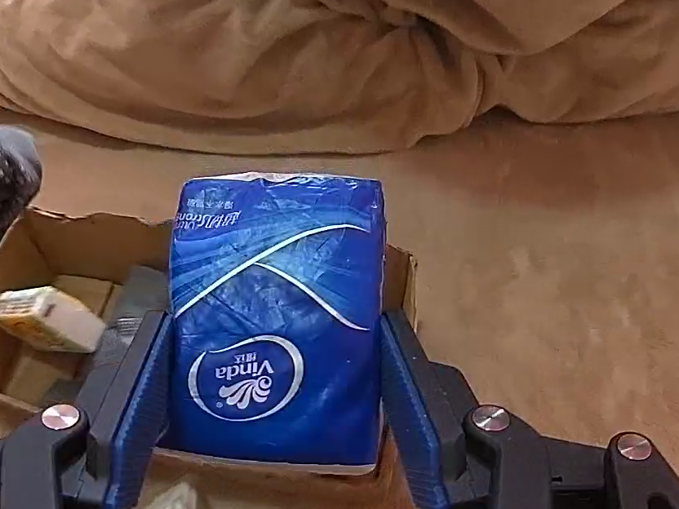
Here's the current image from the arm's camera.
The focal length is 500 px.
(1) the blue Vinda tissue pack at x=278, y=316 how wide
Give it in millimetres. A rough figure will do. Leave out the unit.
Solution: 49
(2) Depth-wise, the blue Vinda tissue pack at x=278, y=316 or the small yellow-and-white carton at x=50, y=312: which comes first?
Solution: blue Vinda tissue pack
